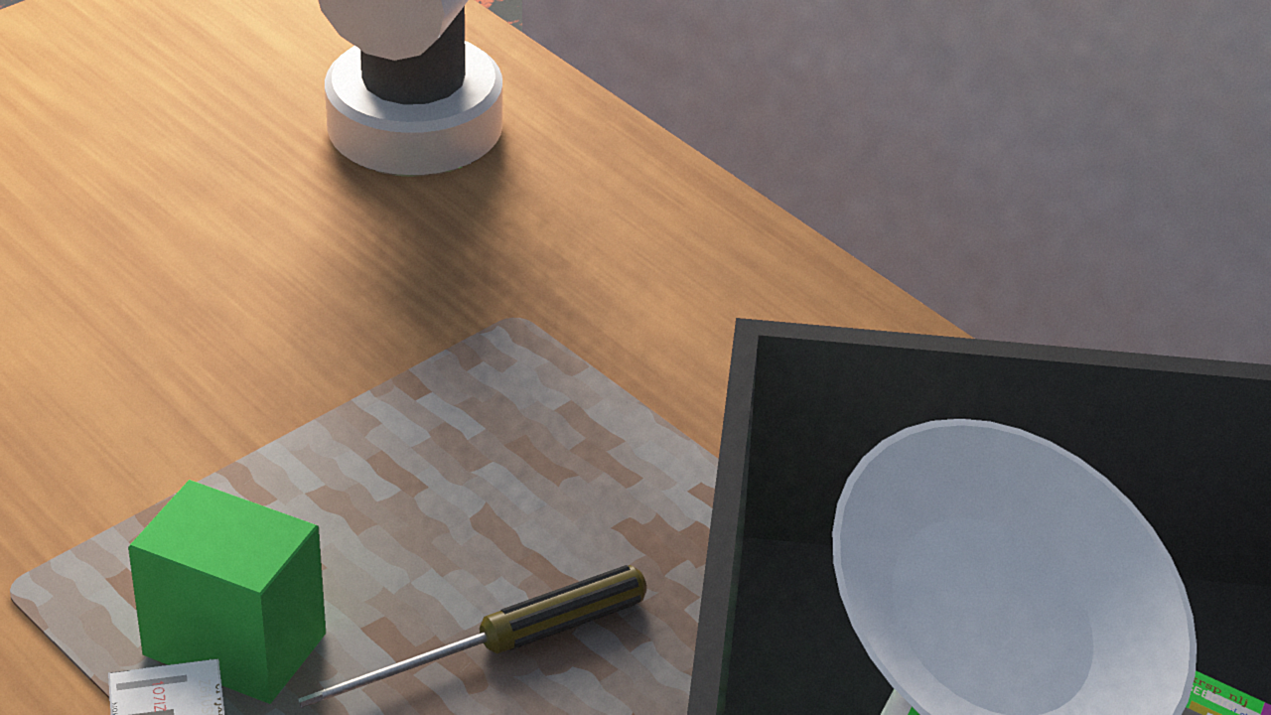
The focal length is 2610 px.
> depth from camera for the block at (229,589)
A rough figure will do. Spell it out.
one thousand fifty-three millimetres
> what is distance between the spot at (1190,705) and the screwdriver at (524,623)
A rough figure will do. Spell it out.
two hundred eighty millimetres
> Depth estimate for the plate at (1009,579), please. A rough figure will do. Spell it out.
one thousand six millimetres
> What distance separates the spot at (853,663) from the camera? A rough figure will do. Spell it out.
one thousand one hundred twelve millimetres
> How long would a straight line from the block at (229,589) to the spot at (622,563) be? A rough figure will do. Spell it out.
one hundred ninety millimetres
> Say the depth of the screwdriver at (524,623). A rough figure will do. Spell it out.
one thousand one hundred seven millimetres
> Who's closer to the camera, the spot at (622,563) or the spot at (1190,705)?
the spot at (1190,705)
